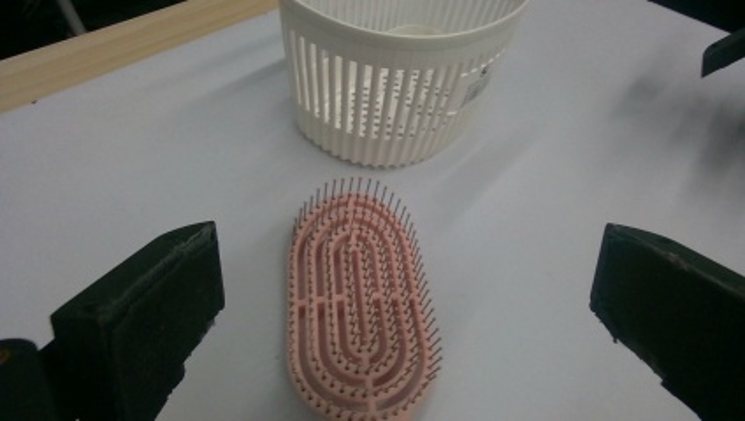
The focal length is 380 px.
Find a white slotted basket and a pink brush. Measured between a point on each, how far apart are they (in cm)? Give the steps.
White slotted basket: at (392, 58), depth ~ 18.6 cm
Pink brush: at (362, 348), depth ~ 18.1 cm
Gap in the image plane ~ 14.1 cm
Depth gap = 18.6 - 18.1 = 0.5 cm
Total distance = sqrt(gap in the image plane**2 + depth gap**2) = sqrt(14.1**2 + 0.5**2) = 14.1 cm
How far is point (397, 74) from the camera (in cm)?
20.0
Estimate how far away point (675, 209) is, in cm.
27.8
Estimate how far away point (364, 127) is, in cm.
23.0
